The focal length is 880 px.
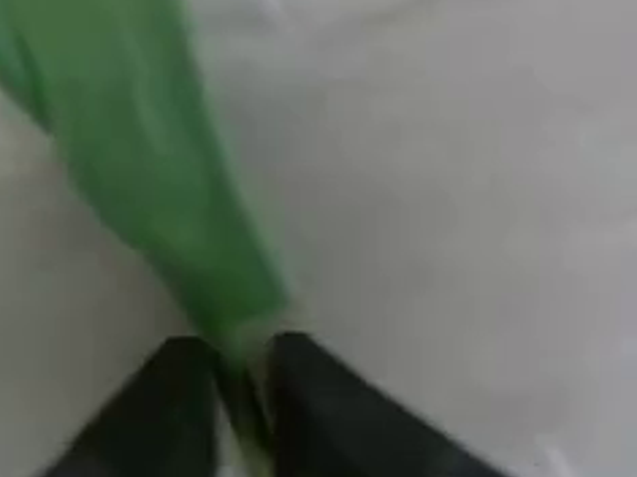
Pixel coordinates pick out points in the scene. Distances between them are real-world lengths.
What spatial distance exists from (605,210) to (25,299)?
0.229 ft

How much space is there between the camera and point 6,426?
99mm

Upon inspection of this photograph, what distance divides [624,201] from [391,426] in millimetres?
49

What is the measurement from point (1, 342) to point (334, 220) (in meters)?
0.041

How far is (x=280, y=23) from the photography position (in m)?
0.099

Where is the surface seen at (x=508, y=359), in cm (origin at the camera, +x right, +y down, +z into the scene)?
(2.3, 1.5, 11.5)

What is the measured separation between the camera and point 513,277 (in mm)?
112

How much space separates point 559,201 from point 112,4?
2.28 inches

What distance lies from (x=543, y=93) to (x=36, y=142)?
59 millimetres

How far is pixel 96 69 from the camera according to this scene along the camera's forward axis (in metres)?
0.090

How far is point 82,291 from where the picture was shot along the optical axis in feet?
0.314

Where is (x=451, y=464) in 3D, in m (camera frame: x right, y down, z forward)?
(0.010, 0.018, 0.074)

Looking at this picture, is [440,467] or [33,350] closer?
[440,467]

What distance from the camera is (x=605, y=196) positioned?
0.371ft

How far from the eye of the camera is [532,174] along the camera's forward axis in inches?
4.33

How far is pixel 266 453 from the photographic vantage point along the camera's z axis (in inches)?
4.24

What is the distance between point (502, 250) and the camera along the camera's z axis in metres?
0.111

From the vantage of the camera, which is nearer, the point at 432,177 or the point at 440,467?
the point at 440,467

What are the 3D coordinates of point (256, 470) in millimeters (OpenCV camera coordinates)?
(-8, 28, 106)
